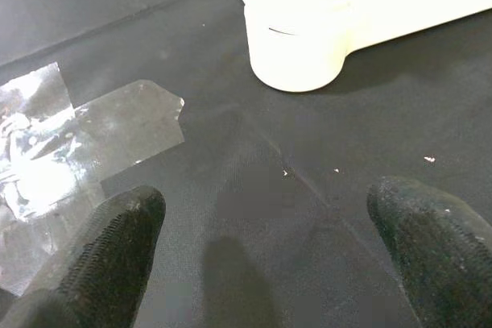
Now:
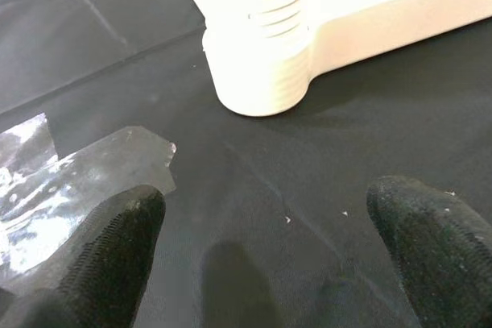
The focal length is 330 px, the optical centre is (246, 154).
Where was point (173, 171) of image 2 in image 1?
[182, 124]
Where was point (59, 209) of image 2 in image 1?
[76, 153]
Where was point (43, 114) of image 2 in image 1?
[55, 64]
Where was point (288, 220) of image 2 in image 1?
[285, 173]
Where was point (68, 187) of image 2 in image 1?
[84, 133]
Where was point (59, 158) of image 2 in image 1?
[74, 106]
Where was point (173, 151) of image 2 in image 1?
[181, 105]
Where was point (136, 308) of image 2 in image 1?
on the gripper
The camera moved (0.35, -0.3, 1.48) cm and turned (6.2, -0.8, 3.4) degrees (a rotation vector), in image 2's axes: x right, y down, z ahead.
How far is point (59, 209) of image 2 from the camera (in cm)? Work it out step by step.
Match in image 1: (76, 153)
Lens distortion: small
Corrected for the turn = (76, 153) rotated by (-6.2, 0.8, -3.4) degrees = (82, 199)
Disparity in x = 82 - 59 = 23 px
Pixels from centre = 82 - 246 = -164 px
Depth = (focal length · move right - pixels from centre · move ahead) / disparity = (330 · 0.35 - (-164) · 1.48) / 23 = (115.5 - (-242.72)) / 23 = 358.22 / 23 = 15.6 cm
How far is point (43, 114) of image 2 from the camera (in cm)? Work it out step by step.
Match in image 1: (55, 64)
Lens distortion: small
Corrected for the turn = (55, 64) rotated by (-6.2, 0.8, -3.4) degrees = (61, 113)
Disparity in x = 61 - 43 = 18 px
Pixels from centre = 61 - 246 = -185 px
Depth = (focal length · move right - pixels from centre · move ahead) / disparity = (330 · 0.35 - (-185) · 1.48) / 18 = (115.5 - (-273.8)) / 18 = 389.3 / 18 = 21.6 cm
